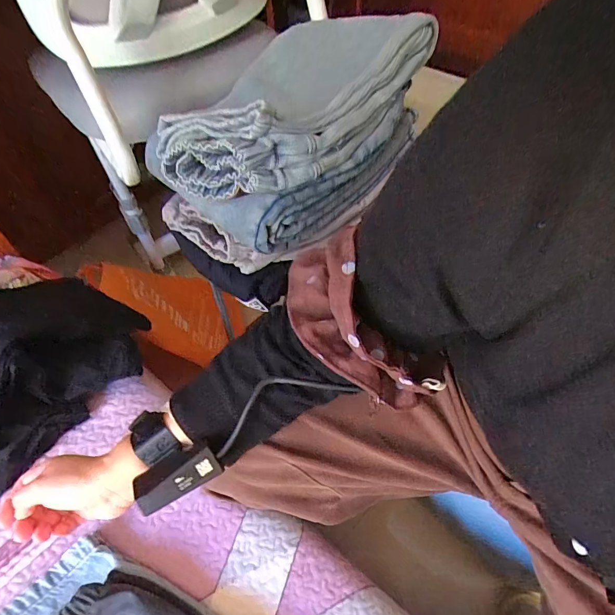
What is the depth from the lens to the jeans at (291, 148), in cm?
47.9
